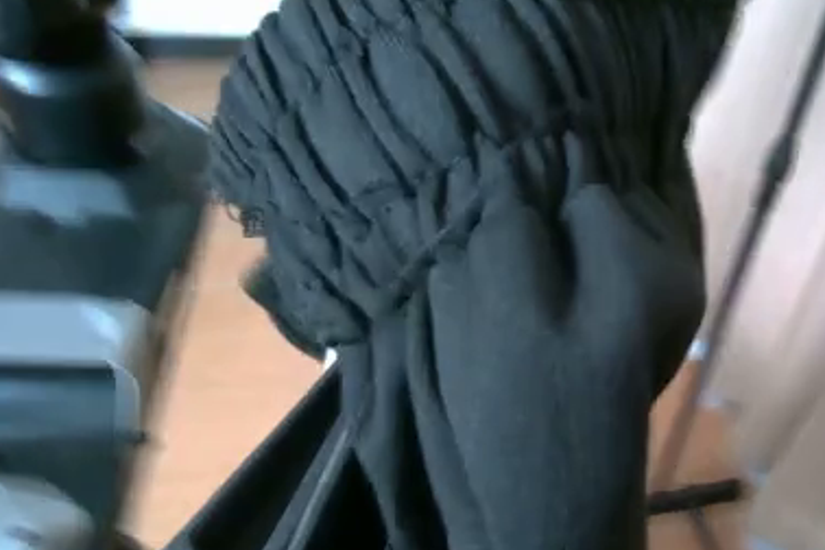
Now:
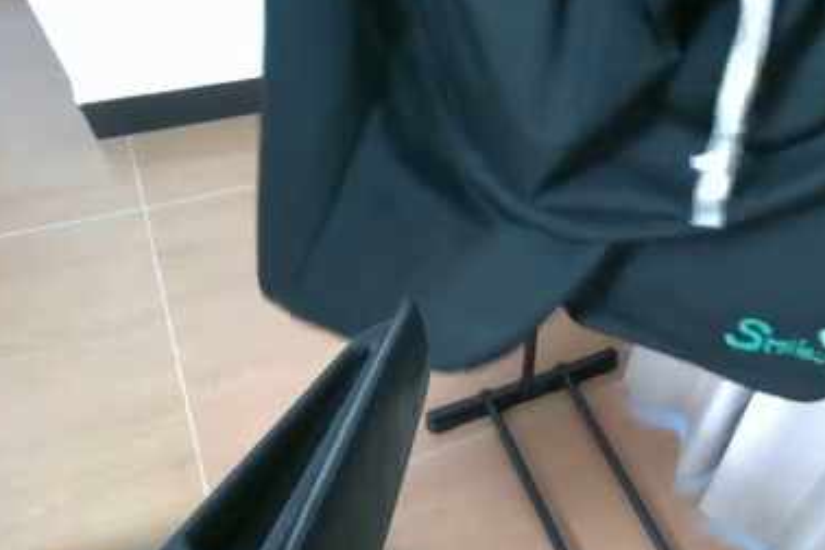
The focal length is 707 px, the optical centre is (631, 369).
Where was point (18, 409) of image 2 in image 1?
[202, 436]
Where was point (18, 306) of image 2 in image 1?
[219, 345]
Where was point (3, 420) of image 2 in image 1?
[188, 444]
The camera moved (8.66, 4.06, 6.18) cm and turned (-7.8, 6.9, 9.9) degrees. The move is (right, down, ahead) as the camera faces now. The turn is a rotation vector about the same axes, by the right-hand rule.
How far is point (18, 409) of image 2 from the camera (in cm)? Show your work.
Same point in image 1: (202, 436)
Lens distortion: too large to triangulate
Estimated depth ≈ 119.2 cm
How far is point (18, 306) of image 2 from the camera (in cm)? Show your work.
Same point in image 1: (219, 345)
Lens distortion: too large to triangulate
Estimated depth ≈ 130.0 cm
